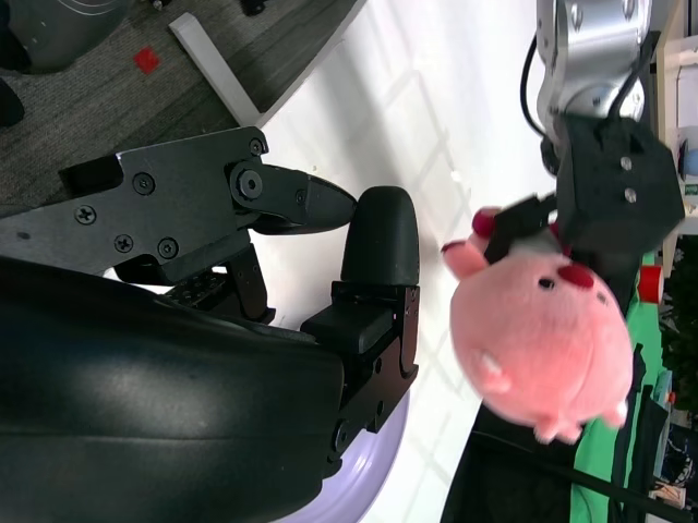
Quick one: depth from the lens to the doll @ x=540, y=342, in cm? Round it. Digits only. 25
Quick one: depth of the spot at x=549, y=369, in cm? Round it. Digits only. 25
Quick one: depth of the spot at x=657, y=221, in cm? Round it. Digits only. 22
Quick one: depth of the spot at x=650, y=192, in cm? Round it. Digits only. 23
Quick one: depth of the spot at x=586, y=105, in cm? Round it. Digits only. 27
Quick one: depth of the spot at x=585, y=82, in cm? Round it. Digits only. 27
